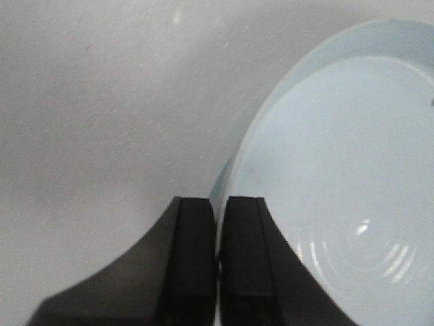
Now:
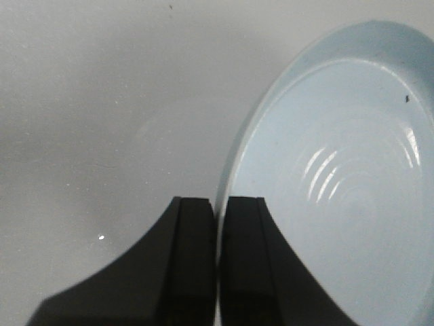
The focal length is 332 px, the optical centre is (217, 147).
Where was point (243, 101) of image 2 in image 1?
out of view
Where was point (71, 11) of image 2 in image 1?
out of view
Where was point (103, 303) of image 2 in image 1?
on the gripper
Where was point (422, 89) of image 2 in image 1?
out of view
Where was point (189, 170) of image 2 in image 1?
out of view
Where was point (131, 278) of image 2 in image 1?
on the gripper
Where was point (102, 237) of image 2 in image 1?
out of view
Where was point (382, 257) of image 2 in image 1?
out of view
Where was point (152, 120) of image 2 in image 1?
out of view
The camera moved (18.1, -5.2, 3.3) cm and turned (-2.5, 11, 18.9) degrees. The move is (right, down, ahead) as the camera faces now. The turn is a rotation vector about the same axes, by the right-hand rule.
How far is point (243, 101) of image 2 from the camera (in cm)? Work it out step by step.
Same point in image 1: out of view, so can't triangulate
Depth by eye ≈ 23.0 cm
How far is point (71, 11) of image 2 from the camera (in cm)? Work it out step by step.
Same point in image 1: out of view, so can't triangulate
Depth by eye ≈ 18.9 cm
